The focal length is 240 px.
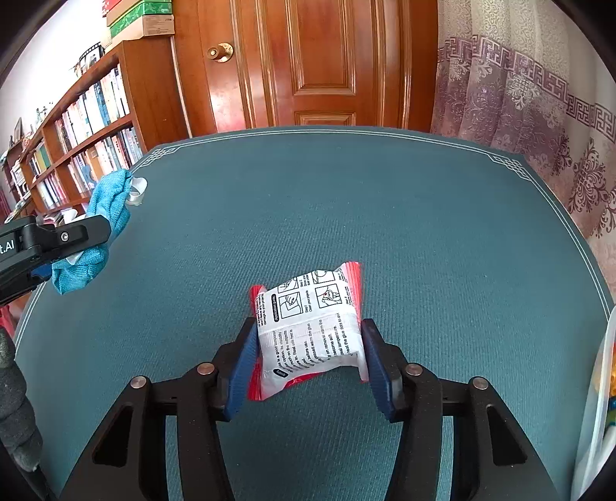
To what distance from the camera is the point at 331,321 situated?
0.10 metres

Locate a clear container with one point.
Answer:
(601, 404)

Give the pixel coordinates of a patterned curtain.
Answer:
(519, 107)

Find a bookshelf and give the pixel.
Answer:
(88, 127)

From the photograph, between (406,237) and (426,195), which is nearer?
(406,237)

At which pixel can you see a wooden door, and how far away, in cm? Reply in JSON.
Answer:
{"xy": [308, 64], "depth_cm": 52.0}

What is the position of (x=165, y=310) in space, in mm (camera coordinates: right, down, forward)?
(-101, 34, 142)

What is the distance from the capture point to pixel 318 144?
0.29 meters

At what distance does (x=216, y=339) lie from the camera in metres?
0.13

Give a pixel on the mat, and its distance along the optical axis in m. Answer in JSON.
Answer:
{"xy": [385, 215], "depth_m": 0.188}

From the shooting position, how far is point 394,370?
2.94 inches

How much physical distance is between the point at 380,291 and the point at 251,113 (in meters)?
0.75

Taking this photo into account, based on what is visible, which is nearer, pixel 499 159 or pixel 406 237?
pixel 406 237

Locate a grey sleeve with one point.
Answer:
(14,404)

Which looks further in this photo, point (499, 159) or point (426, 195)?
point (499, 159)

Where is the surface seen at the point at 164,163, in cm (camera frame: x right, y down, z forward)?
(-24.5, -16.6, 32.4)

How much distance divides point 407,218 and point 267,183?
142 millimetres

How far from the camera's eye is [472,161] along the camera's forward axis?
25.7cm

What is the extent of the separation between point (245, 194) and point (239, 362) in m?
0.18

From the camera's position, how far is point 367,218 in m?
0.19

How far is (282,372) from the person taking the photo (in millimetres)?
101

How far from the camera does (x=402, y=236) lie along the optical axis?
171 millimetres

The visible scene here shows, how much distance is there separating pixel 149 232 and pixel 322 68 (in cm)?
65.8
